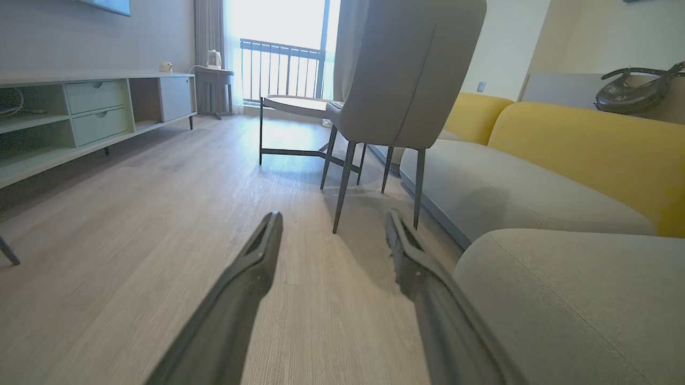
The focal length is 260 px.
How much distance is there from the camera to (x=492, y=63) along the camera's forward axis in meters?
2.56

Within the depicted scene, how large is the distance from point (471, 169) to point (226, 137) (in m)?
2.18

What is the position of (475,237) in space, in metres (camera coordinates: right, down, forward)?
(0.538, 0.217, 1.031)

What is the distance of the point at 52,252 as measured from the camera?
847 millimetres

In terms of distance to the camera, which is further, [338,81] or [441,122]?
[338,81]

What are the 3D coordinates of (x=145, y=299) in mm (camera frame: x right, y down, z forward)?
(-565, 339, 736)

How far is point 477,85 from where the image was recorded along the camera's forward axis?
275.2 cm

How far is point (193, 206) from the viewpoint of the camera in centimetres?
125.3

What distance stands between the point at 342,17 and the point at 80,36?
2770 millimetres

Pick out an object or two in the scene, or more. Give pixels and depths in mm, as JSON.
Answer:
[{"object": "grey chair", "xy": [402, 79], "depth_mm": 923}, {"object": "round table", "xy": [292, 104], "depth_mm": 1546}, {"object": "low cabinet", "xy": [80, 112], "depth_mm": 1236}]

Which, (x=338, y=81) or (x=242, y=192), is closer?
(x=242, y=192)

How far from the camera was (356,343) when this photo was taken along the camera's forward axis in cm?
68.9

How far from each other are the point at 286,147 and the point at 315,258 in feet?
4.72

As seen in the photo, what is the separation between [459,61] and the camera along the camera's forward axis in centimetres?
92.1

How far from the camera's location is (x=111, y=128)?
1.45m

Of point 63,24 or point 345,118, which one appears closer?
point 345,118

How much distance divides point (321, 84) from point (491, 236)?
3831mm

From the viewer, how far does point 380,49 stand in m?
0.87
